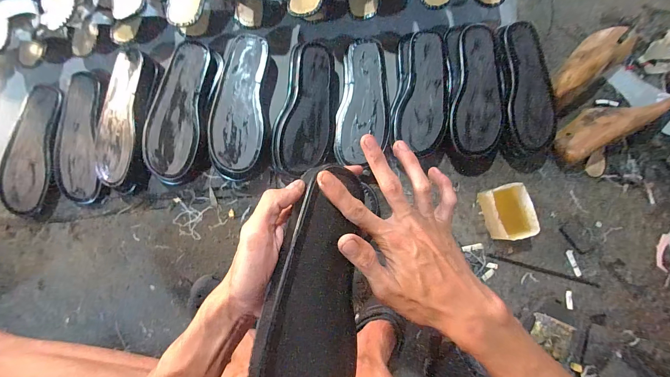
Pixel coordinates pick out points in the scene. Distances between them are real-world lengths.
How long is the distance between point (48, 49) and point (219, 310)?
0.690 metres

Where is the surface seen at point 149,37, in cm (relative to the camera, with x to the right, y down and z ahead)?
(-36.8, -29.7, 57.2)

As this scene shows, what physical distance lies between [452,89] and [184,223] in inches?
22.42

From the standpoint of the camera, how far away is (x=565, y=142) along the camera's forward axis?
0.556m

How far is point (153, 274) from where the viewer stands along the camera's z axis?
549 mm

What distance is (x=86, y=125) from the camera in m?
0.564

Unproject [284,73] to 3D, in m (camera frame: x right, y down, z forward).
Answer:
(-0.096, -0.219, 0.551)

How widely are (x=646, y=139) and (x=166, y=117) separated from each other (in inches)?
36.66

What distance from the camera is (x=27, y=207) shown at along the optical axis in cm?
56.2

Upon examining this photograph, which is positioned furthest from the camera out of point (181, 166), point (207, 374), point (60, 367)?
point (181, 166)

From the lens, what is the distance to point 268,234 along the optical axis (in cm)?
24.1

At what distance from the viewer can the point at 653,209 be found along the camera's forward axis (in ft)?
1.871

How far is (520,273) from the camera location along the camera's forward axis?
55.4cm

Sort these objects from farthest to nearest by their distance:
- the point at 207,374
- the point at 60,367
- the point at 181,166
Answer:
the point at 181,166 → the point at 60,367 → the point at 207,374

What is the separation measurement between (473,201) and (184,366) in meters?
0.531

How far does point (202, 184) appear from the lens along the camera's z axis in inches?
21.68

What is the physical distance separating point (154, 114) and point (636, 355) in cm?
95.6

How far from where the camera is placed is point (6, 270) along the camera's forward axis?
56.2 cm

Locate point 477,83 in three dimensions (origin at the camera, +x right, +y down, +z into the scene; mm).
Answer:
(267, -196, 541)

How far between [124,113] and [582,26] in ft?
3.035

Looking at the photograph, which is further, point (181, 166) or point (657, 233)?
point (657, 233)

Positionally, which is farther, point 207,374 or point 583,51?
point 583,51

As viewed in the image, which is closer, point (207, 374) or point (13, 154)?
point (207, 374)
